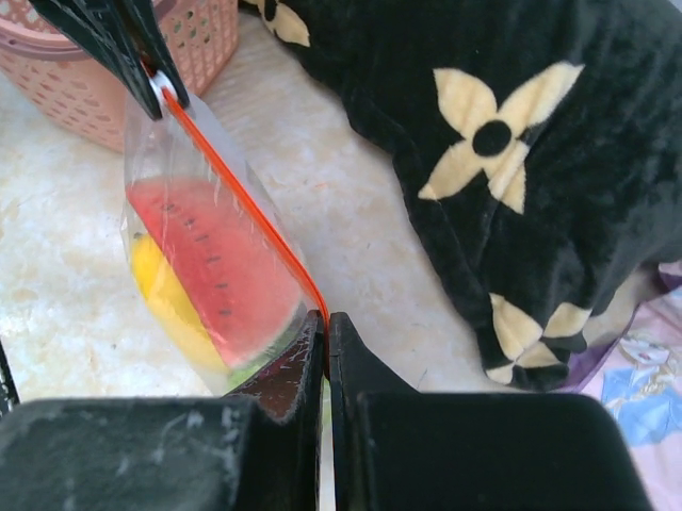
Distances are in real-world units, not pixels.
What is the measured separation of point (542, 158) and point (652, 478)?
0.322 metres

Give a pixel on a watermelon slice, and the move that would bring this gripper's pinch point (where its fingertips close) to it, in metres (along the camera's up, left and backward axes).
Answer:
[208, 267], offset (0.015, 0.072, -0.091)

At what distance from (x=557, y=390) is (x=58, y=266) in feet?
1.695

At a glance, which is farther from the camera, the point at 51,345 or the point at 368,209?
the point at 368,209

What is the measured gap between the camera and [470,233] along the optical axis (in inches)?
15.41

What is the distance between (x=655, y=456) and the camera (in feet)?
1.273

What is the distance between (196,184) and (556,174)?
11.18 inches

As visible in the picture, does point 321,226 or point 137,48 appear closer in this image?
point 137,48

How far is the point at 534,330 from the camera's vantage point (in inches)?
14.61

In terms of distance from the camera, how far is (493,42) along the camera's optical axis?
1.173ft

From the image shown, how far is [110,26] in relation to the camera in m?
0.182

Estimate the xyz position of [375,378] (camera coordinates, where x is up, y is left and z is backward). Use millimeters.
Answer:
(-24, -7, -84)

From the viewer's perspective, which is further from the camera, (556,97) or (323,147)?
(323,147)

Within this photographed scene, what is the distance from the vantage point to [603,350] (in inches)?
17.24

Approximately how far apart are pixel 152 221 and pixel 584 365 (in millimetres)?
423

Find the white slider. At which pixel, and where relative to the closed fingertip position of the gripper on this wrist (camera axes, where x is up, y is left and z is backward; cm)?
(161, 86), offset (10.7, 8.7, -6.0)

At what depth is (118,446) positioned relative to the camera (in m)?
0.031

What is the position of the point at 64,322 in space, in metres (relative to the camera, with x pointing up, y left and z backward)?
(-0.060, 0.265, -0.396)

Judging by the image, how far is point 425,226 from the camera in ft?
1.413
